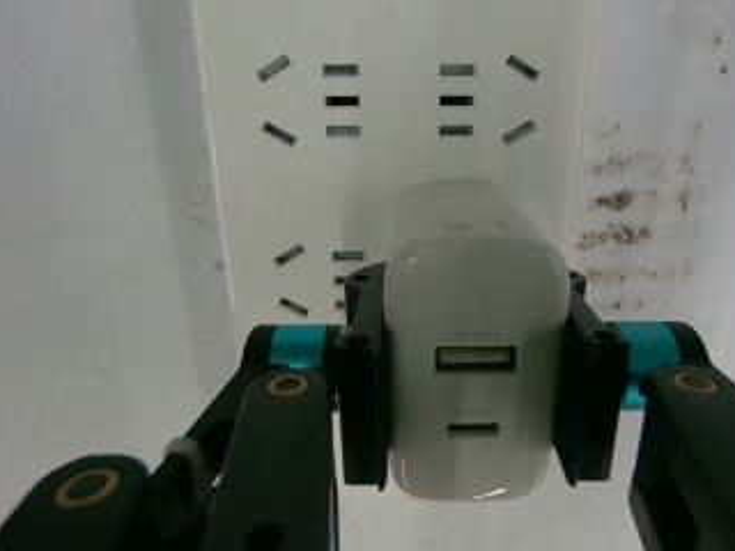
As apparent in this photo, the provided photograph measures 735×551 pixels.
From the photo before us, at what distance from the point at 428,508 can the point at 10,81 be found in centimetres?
18.7

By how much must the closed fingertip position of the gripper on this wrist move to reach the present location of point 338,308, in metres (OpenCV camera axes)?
(-0.025, 0.002, 0.016)

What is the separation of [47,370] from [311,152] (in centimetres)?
12.2

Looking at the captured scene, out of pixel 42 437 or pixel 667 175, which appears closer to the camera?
pixel 667 175

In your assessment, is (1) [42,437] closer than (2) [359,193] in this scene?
No

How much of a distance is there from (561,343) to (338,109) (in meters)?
0.069

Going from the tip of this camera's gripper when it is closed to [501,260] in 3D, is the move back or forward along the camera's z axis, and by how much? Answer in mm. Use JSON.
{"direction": "back", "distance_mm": 34}

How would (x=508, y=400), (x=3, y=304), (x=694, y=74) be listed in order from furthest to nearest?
(x=3, y=304) > (x=694, y=74) > (x=508, y=400)

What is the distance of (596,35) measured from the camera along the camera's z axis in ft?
0.421

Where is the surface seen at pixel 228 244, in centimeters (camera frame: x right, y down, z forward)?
(-3.3, -0.7, 12.3)

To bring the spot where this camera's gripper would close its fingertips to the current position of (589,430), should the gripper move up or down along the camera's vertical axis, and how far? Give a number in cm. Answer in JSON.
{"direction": "down", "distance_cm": 1.8}

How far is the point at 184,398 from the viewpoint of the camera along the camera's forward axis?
0.565 feet

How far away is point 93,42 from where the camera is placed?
0.446 ft

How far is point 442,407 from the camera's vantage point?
85mm

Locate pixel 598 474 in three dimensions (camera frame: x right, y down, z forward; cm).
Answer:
(3.8, 3.3, 8.0)

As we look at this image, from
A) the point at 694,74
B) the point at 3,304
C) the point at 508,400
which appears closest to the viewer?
the point at 508,400

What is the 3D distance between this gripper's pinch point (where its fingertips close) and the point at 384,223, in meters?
0.024

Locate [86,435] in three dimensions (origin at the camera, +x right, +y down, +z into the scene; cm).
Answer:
(-9.6, 5.5, 17.9)

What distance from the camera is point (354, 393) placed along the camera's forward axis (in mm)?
78

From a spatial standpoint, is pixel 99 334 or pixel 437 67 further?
pixel 99 334

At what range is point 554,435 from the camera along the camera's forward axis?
8.7 cm

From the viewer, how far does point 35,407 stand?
17.6 cm

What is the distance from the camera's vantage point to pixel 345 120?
0.112m

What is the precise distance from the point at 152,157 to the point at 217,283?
0.040 metres

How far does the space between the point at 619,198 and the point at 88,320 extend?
0.550 ft

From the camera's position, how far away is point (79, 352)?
0.551ft
